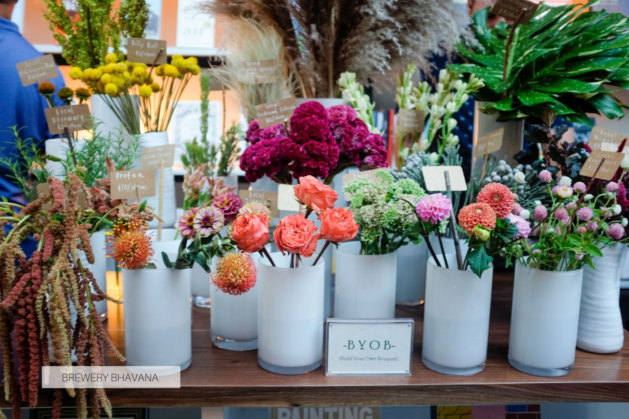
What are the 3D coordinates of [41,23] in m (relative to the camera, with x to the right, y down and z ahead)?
(-1.32, -0.90, 2.44)

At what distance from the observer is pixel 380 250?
0.94 m

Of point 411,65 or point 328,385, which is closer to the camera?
point 328,385

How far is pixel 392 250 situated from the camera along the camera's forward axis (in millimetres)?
932

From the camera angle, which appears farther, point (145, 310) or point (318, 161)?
point (318, 161)

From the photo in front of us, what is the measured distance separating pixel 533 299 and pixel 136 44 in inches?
38.5

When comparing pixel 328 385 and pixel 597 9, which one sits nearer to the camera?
pixel 328 385

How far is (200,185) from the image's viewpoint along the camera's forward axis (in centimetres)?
103

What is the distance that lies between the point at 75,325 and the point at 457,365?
2.02 ft

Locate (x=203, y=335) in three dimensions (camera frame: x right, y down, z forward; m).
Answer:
(-0.21, 0.24, 0.95)

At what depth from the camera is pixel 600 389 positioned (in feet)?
2.67

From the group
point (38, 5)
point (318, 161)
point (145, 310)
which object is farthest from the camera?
point (38, 5)

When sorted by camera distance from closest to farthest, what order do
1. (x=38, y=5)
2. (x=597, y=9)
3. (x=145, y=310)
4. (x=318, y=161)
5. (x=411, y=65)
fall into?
1. (x=145, y=310)
2. (x=318, y=161)
3. (x=411, y=65)
4. (x=597, y=9)
5. (x=38, y=5)

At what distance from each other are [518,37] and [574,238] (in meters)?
0.68

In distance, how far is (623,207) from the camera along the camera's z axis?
923 millimetres

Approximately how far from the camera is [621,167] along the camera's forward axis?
0.90 metres

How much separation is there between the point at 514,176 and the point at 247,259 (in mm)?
598

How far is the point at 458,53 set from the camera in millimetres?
1396

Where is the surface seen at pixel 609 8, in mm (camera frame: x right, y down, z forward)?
(910, -619, 1554)

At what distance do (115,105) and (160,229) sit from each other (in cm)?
43

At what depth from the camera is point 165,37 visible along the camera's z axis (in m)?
2.49

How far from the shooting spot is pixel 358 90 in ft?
4.40

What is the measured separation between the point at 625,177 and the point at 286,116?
671mm
